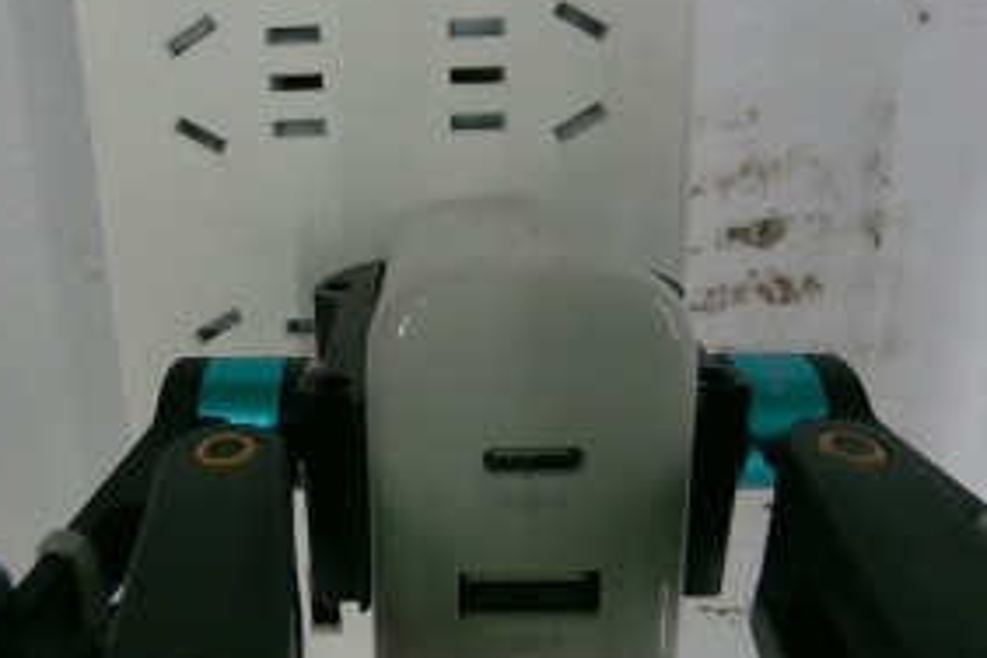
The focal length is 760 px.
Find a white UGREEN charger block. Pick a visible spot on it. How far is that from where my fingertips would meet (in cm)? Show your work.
Where the fingertips would meet: pixel (471, 341), depth ≈ 11.2 cm
White UGREEN charger block: pixel (530, 344), depth ≈ 7.1 cm
Ahead = object depth - fingertip depth = 7.1 - 11.2 = -4.1 cm
Right of the fingertips ≈ 0.2 cm
Down from the fingertips ≈ -0.3 cm
Distance = √(ahead² + right² + down²) = √((-4.1)² + 0.2² + (-0.3)²) = 4.1 cm
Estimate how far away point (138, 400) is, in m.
0.119
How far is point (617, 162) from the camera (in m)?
0.108
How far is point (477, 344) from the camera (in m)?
0.071
